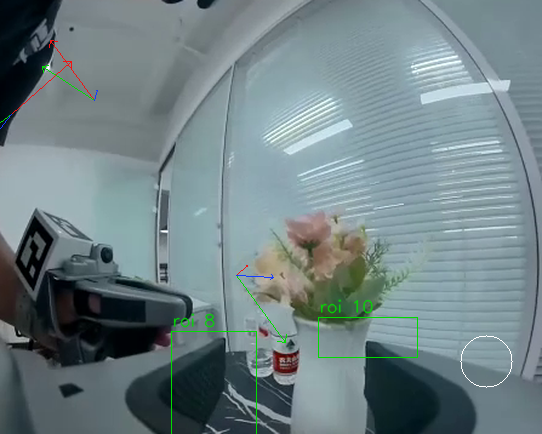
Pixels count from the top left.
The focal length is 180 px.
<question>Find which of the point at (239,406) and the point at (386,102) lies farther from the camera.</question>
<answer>the point at (386,102)</answer>
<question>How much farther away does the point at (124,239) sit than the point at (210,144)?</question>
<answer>roughly 0.99 meters</answer>
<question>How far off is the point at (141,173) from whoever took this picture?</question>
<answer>roughly 2.52 meters</answer>
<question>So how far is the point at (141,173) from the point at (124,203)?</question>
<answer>roughly 0.50 meters</answer>
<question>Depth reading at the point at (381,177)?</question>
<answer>roughly 0.43 meters</answer>
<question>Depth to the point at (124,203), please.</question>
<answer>roughly 2.32 meters</answer>
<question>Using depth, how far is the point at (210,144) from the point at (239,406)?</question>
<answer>roughly 1.34 meters</answer>
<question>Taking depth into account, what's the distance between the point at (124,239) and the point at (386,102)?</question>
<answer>roughly 3.00 meters</answer>
